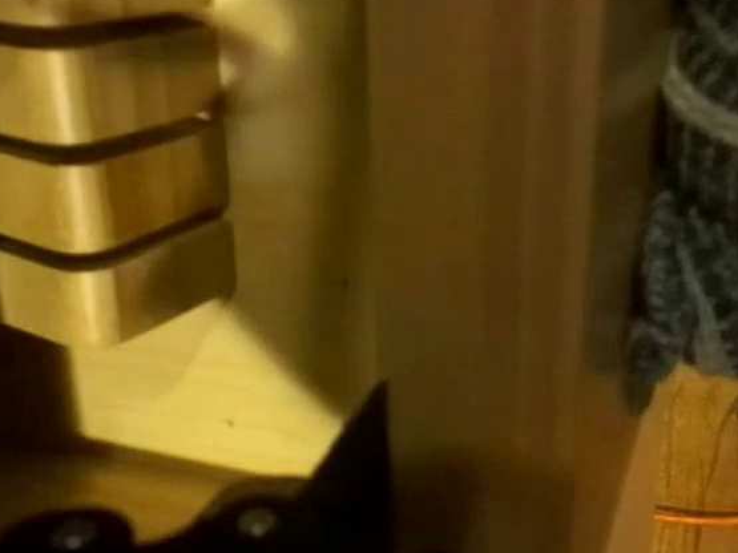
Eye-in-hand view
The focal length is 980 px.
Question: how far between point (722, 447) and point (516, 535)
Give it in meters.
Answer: 0.964m.

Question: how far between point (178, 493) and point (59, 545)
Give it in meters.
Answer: 0.143m.

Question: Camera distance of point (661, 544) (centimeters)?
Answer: 108.1cm.

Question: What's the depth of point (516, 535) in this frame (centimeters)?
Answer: 13.2cm.

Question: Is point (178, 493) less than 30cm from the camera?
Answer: Yes.

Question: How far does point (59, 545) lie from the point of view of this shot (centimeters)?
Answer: 10.8cm.

